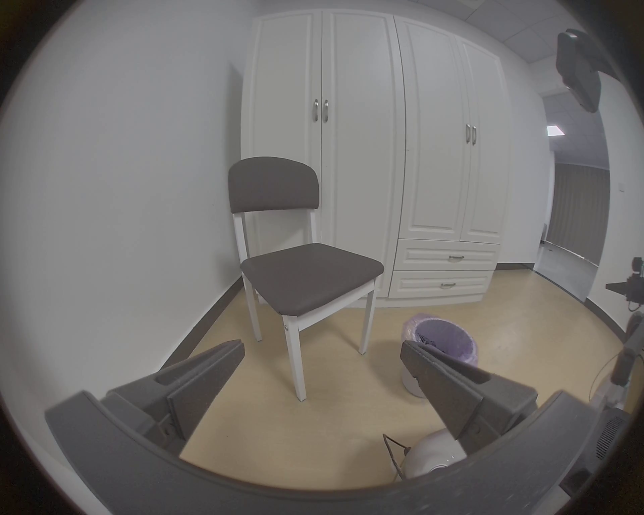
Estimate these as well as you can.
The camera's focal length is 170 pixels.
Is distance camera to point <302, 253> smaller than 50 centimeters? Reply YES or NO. NO.
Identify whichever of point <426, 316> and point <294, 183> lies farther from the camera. Point <294, 183>.
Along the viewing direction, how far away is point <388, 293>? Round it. 98 centimeters.
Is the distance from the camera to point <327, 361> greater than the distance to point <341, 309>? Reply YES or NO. NO.
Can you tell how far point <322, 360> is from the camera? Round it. 68 centimeters.
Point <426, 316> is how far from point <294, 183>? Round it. 73 centimeters.
